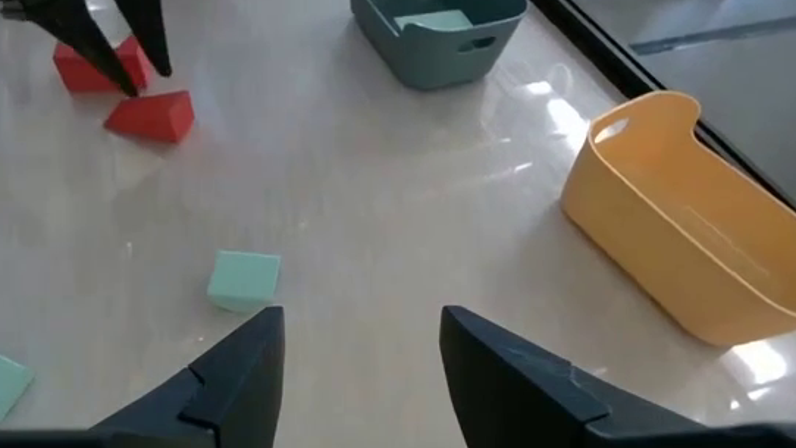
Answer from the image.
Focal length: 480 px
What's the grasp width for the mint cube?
~1.4 inches
